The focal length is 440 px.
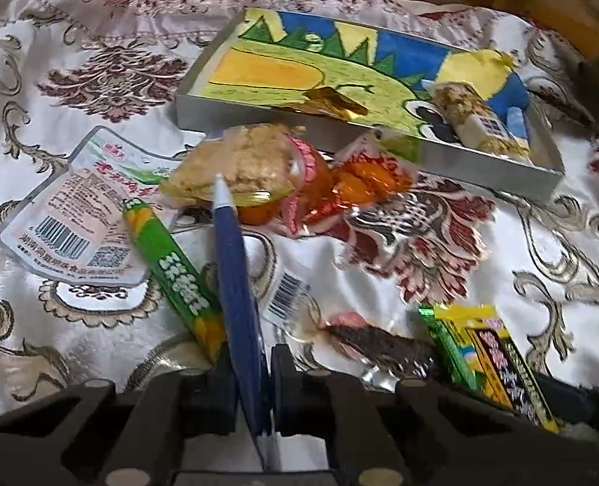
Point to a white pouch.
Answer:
(83, 219)

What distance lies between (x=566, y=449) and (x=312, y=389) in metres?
0.061

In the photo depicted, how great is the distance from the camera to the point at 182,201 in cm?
25.1

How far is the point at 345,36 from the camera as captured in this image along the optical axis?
1.641 feet

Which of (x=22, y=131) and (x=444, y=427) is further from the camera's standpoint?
(x=22, y=131)

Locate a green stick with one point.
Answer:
[173, 272]

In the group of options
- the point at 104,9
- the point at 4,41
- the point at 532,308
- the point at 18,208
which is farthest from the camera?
the point at 104,9

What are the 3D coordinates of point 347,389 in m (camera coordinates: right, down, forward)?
(0.011, 0.033, 0.094)

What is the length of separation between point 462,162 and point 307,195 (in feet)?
0.495

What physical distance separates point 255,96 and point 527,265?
28.8 cm

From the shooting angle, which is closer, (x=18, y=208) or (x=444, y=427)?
(x=444, y=427)

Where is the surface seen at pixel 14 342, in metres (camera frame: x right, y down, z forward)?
(-0.129, 0.046, 0.162)

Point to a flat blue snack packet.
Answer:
(237, 295)

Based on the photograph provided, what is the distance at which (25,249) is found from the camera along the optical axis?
20.0 centimetres

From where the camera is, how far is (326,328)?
21.5 cm

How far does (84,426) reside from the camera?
6.9 centimetres

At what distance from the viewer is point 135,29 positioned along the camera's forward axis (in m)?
0.481

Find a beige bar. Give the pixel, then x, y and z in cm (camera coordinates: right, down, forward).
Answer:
[234, 164], at (-4.0, -4.9, 26.5)

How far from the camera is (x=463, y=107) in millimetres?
392

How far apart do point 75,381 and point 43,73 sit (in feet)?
1.213

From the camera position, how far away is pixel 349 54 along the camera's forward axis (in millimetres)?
490
